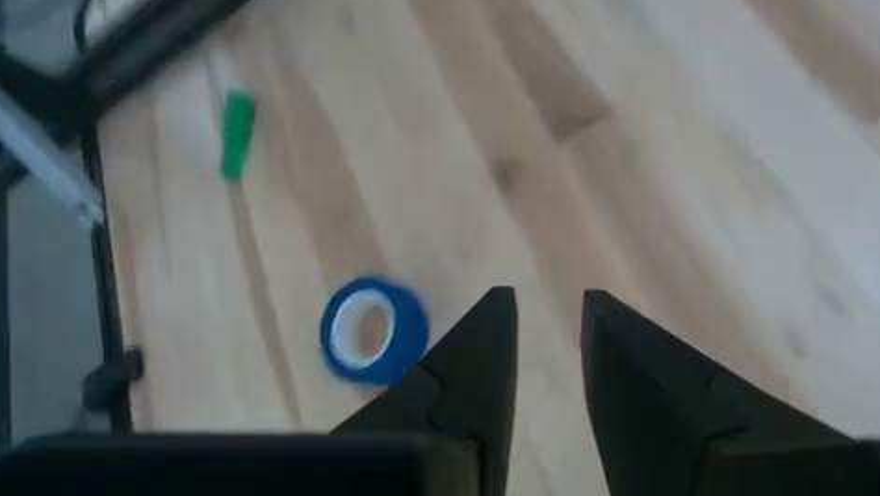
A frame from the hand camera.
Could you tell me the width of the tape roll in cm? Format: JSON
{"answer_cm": 6.5}

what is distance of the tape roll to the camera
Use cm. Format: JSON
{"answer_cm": 35.9}

